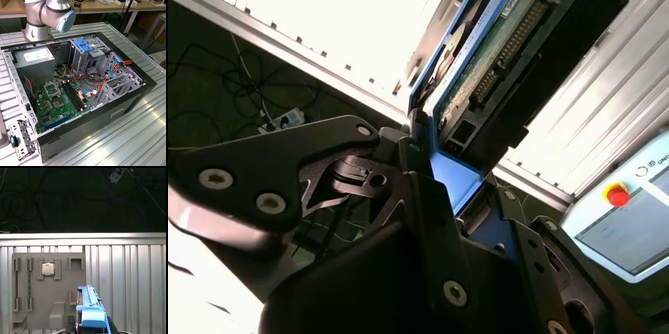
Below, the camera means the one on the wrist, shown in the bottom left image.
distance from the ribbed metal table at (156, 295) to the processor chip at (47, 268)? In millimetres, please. Just about 333 millimetres.
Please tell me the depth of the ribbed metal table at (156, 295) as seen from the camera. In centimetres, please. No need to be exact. 50 centimetres or so.
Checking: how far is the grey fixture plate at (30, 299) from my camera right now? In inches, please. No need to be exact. The depth is 17 inches.
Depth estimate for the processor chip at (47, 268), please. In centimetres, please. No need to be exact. 46 centimetres.
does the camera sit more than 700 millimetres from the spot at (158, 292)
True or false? False.
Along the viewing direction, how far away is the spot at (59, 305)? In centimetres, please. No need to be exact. 44 centimetres.
